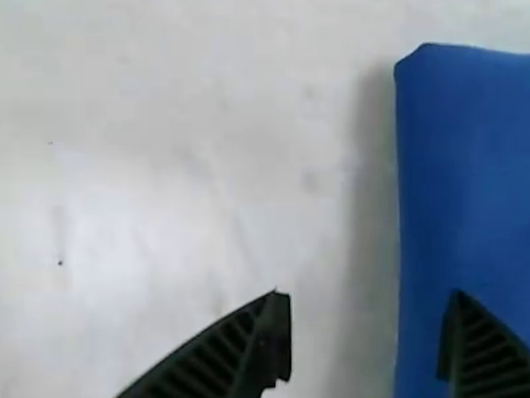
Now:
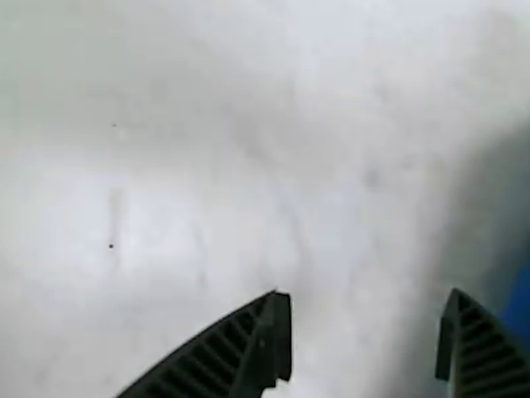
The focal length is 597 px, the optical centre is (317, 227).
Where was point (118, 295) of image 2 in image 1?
[71, 308]
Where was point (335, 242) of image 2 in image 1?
[279, 244]
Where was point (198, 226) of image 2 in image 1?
[143, 236]
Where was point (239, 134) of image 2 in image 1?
[174, 145]
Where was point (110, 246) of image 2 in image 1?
[59, 262]
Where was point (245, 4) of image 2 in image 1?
[168, 19]
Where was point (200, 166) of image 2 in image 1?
[139, 178]
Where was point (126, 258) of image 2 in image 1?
[75, 271]
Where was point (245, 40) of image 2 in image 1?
[171, 53]
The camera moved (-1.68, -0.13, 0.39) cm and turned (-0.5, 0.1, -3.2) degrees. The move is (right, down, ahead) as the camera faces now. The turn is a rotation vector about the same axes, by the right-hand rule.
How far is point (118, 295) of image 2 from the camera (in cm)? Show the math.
Match in image 1: (71, 308)
Lens distortion: small
With the camera's turn undone = (71, 308) rotated by (0.5, -0.1, 3.2) degrees = (66, 289)
Shift in x = 66 - 118 = -52 px
Pixels from centre = 66 - 317 = -251 px
Depth = (focal length * move right - pixels from centre * move ahead) / shift = (597 * (-1.68) - (-251) * 0.39) / (-52) = (-1002.96 - (-97.89)) / (-52) = -905.07 / (-52) = 17.4 cm
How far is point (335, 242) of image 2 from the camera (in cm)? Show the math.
Match in image 1: (279, 244)
Lens distortion: small
With the camera's turn undone = (279, 244) rotated by (0.5, -0.1, 3.2) degrees = (277, 237)
Shift in x = 277 - 335 = -58 px
Pixels from centre = 277 - 317 = -40 px
Depth = (focal length * move right - pixels from centre * move ahead) / shift = (597 * (-1.68) - (-40) * 0.39) / (-58) = (-1002.96 - (-15.6)) / (-58) = -987.36 / (-58) = 17.0 cm
